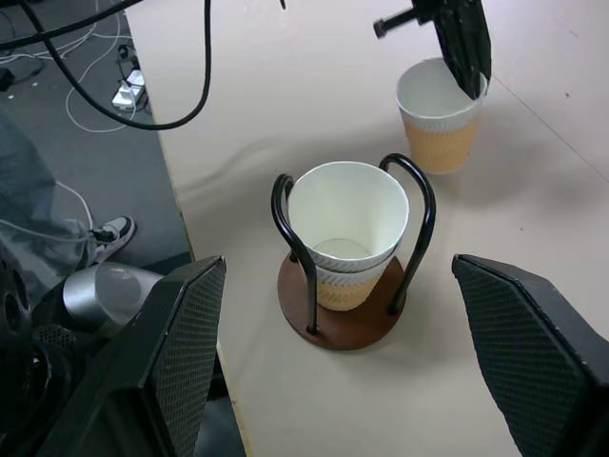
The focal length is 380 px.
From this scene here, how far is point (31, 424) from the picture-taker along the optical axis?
11.27 inches

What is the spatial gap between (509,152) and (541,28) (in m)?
0.247

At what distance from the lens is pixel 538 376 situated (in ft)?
0.225

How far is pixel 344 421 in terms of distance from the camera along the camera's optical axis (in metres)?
0.265

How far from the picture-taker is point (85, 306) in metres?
0.419

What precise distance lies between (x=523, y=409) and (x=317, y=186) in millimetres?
192

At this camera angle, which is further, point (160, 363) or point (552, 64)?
point (552, 64)

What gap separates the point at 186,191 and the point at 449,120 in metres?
0.250

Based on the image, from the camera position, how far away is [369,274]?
0.230 meters

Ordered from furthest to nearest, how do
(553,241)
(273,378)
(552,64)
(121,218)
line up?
(121,218)
(552,64)
(553,241)
(273,378)

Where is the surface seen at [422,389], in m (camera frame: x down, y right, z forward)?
(0.115, 0.089, 0.272)

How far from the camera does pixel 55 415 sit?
0.307 meters

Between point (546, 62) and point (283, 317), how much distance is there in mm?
450

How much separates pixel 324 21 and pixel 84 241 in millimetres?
949

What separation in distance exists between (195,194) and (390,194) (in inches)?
8.31

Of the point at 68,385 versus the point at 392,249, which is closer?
the point at 392,249

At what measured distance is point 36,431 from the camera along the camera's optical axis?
291mm

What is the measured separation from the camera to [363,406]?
0.269 m

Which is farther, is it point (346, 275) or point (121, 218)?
point (121, 218)

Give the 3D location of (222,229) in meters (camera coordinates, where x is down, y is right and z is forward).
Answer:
(-0.001, -0.072, 0.350)

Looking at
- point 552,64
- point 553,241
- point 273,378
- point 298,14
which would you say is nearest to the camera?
point 273,378

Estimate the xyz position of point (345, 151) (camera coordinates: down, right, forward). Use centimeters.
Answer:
(-8.2, 4.7, 39.0)

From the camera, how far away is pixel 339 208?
268 mm
